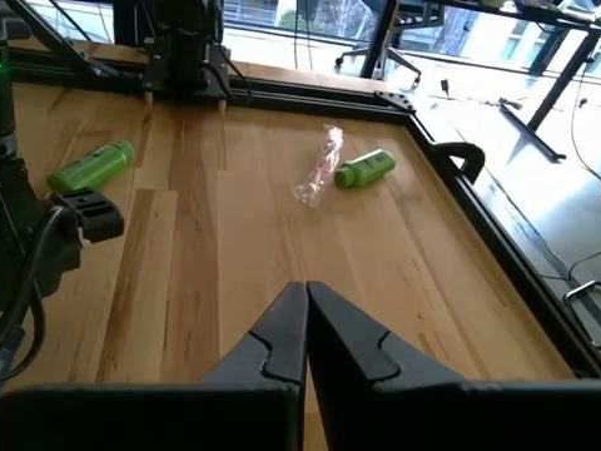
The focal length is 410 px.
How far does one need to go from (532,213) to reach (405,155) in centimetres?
199.5

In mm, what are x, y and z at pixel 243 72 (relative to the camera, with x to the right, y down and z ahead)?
(-102, -271, 710)

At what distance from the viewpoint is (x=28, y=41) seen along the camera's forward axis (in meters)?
0.604

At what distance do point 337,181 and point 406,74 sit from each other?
333.0 cm

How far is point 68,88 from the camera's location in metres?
0.558

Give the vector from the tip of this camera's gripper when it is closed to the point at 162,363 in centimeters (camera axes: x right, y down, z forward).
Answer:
(-10.7, 8.6, 18.7)

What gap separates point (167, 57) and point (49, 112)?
212mm

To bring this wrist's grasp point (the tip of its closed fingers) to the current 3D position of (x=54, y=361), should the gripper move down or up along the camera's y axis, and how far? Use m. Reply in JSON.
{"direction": "down", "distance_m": 0.080}

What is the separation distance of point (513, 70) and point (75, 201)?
4.339m

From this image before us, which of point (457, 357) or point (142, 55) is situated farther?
point (142, 55)

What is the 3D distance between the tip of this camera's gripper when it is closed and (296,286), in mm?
9

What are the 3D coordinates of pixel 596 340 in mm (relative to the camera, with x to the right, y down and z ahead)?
(1134, 441, 1625)

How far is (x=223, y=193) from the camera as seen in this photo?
0.461 metres

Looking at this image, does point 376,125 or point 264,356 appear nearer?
point 264,356

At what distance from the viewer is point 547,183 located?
102.22 inches

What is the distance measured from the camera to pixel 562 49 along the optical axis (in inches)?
143.97

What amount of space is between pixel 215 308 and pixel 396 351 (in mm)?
294

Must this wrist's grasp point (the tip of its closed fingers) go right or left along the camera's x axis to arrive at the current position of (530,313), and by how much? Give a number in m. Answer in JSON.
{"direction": "right", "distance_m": 0.231}

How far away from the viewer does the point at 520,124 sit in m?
3.221

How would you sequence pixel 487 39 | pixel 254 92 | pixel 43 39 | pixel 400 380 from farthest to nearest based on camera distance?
pixel 487 39
pixel 254 92
pixel 43 39
pixel 400 380

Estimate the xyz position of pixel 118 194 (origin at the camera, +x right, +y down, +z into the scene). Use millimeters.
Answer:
(-195, -33, 419)

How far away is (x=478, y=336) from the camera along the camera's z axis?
0.390 m

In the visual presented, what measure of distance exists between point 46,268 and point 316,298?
0.184 metres

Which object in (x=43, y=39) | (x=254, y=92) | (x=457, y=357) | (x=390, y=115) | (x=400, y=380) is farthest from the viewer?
(x=390, y=115)

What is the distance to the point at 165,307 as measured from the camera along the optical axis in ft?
1.092

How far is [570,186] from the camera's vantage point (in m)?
2.627

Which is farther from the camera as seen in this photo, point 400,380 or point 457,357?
point 457,357
